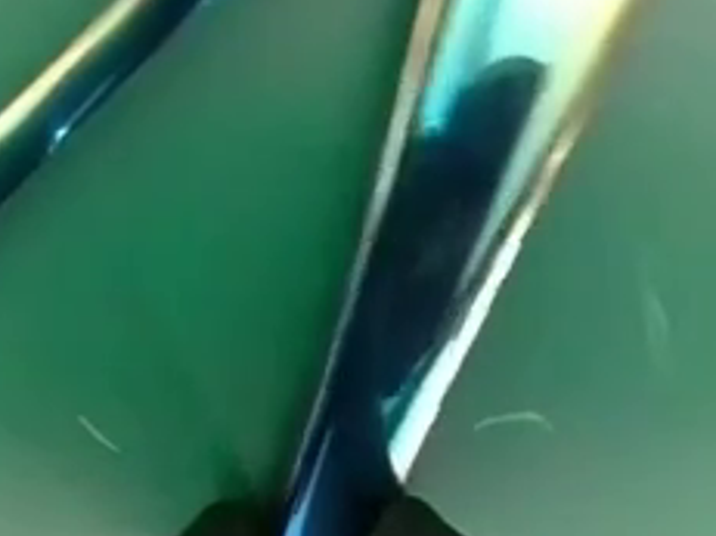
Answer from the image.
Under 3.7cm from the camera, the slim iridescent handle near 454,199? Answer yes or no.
No.

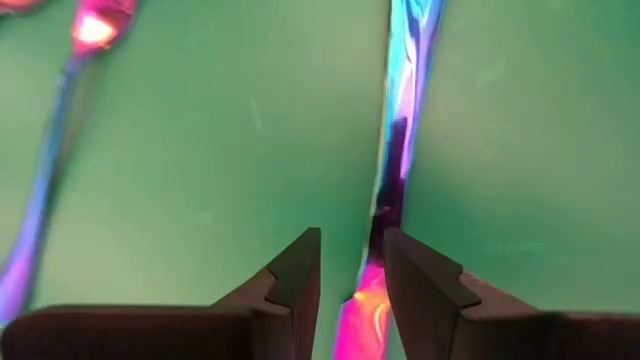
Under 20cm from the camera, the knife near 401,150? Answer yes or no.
Yes.

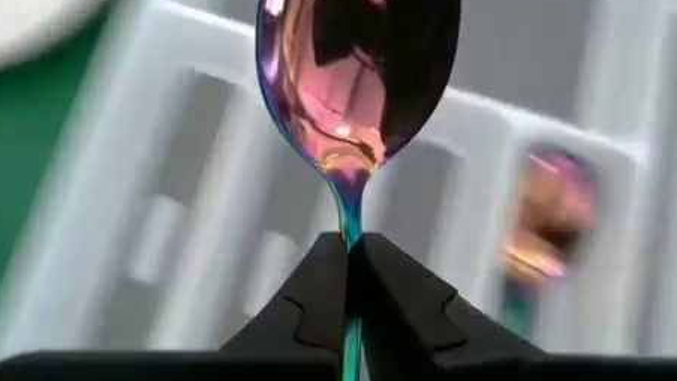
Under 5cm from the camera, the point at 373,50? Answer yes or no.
No.

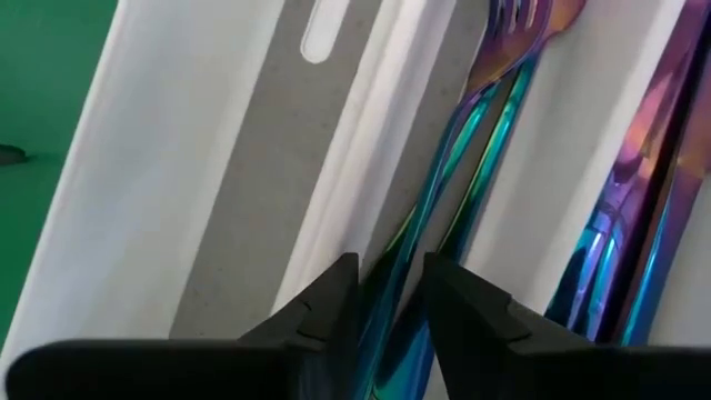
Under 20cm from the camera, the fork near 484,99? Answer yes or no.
Yes.

